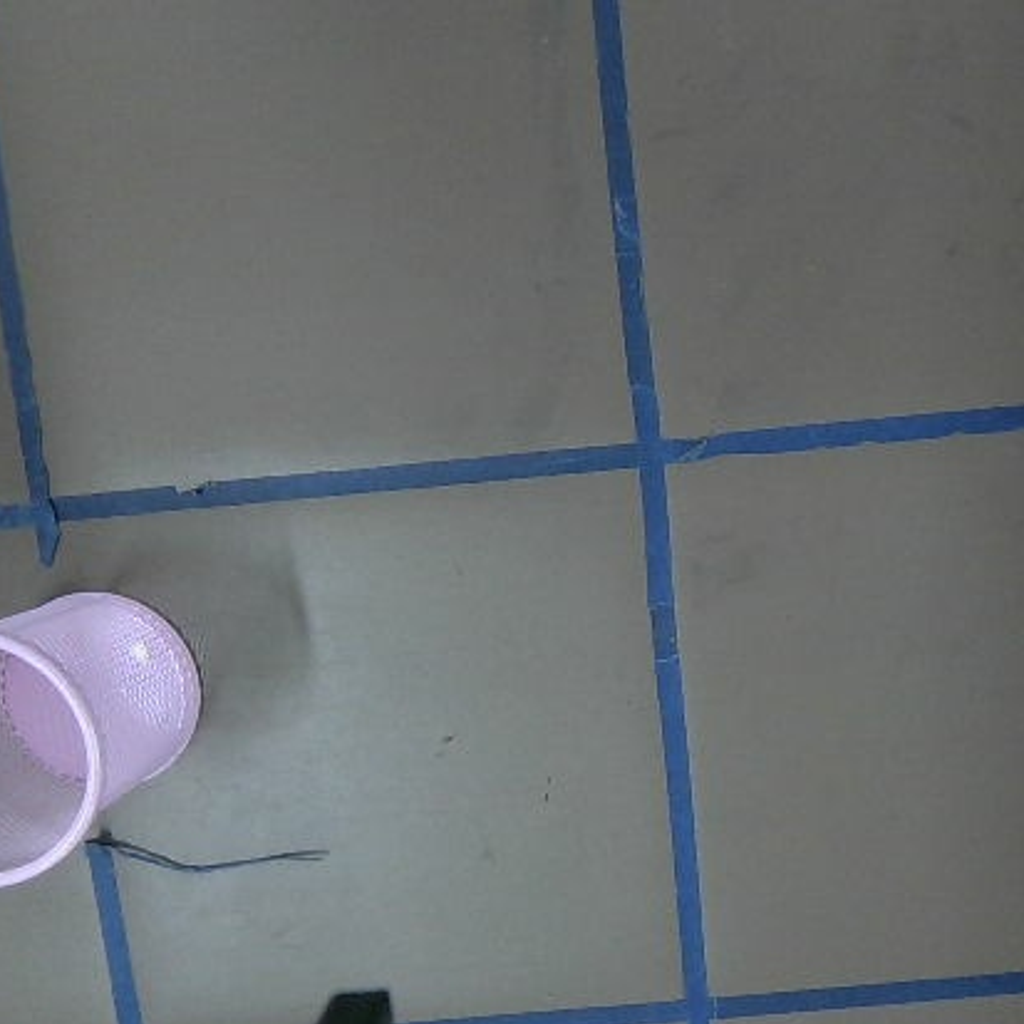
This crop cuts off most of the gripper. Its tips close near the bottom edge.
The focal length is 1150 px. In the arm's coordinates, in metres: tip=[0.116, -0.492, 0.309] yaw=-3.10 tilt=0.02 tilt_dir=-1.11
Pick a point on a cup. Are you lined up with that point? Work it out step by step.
Cup: pixel (3, 745)
Going straight down, the gripper lands at: (690, 664)
Offset right in the picture ≈ -0.274 m
Offset up in the picture ≈ -0.022 m
Picture right, in the arm's axes = (cos(yaw), sin(yaw)) = (cos(-3.10), sin(-3.10)) = (-0.999, -0.042)
Picture up, in the arm's axes = (-sin(yaw), cos(yaw)) = (0.042, -0.999)
Move = offset right × picture right + offset up × picture up = -0.274 × (-0.999, -0.042) + (-0.022) × (0.042, -0.999) = (0.273, 0.033) m
Target = tip + move = (0.116, -0.492) + (0.273, 0.033) = (0.389, -0.459) m
Length of the move = √(0.273² + 0.033²) = 0.275 m
Lined up (within 0.02 m)? 0.275 ≥ 0.02, so no
